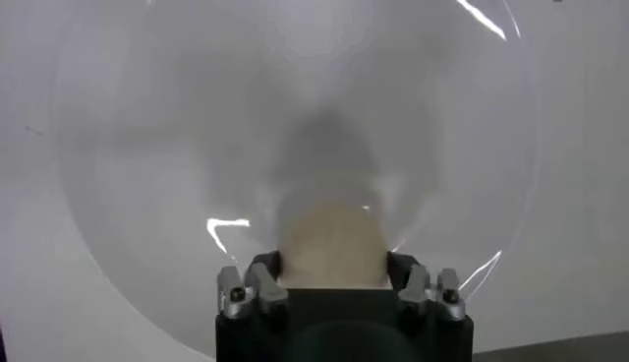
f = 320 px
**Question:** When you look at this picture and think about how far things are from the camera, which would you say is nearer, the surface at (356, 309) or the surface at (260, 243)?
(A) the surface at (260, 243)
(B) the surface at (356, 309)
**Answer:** B

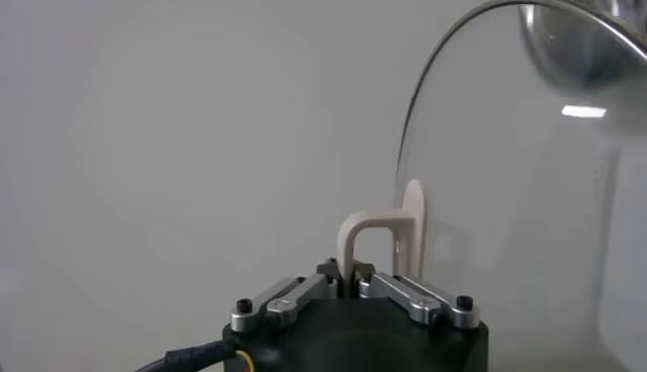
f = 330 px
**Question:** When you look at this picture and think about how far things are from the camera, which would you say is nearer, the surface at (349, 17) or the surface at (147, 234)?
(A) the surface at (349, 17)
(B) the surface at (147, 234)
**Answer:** A

